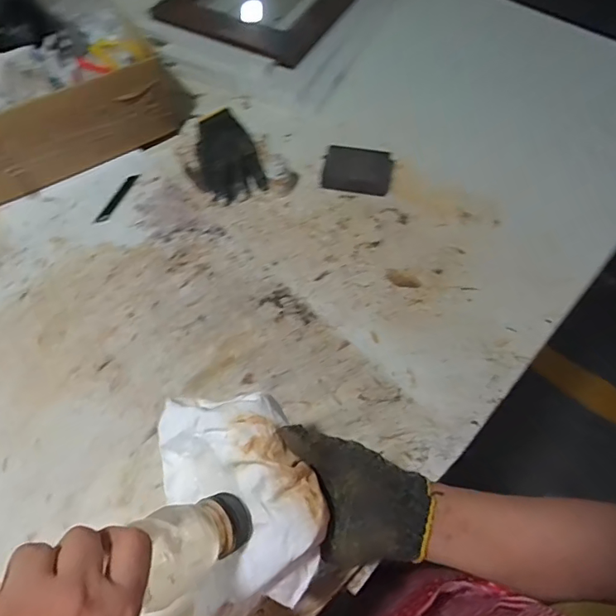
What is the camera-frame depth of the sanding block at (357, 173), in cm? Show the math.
Opposite edges: (323, 166), (392, 175)
Real span parallel to the image plane: about 10.4 cm
Apparent span = sqrt((392 - 323)^2 + (175 - 166)^2) = 70 px
Focal length: about 480 px
Distance = focal length * real span / apparent span = 480 * 10.4 / 70 = 71.3 cm
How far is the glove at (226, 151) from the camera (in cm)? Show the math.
Opposite edges: (211, 115), (246, 198)
Real span parallel to the image plane: about 13.9 cm
Apparent span = sqrt((246 - 211)^2 + (198 - 115)^2) = 90 px
Distance = focal length * real span / apparent span = 480 * 13.9 / 90 = 74.1 cm
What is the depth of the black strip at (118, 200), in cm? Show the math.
Opposite edges: (136, 174), (98, 223)
Real span parallel to the image plane: about 8.9 cm
Apparent span = sqrt((136 - 98)^2 + (223 - 174)^2) = 62 px
Distance = focal length * real span / apparent span = 480 * 8.9 / 62 = 68.9 cm
